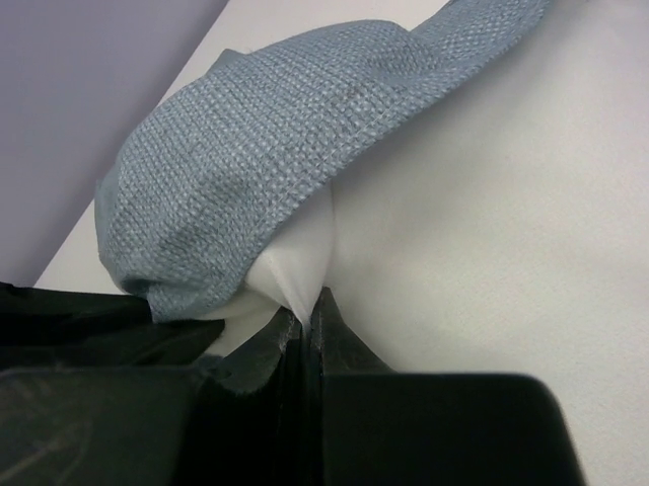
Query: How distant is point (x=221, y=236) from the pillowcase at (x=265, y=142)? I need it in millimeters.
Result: 38 mm.
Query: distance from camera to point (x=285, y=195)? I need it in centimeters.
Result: 14.2 cm.
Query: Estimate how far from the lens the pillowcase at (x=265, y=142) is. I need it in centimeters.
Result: 14.8 cm.
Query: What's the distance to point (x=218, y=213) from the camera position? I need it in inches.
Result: 5.8 in.
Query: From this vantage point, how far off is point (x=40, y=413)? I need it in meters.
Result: 0.032 m.
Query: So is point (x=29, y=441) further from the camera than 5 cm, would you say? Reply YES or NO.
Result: NO.
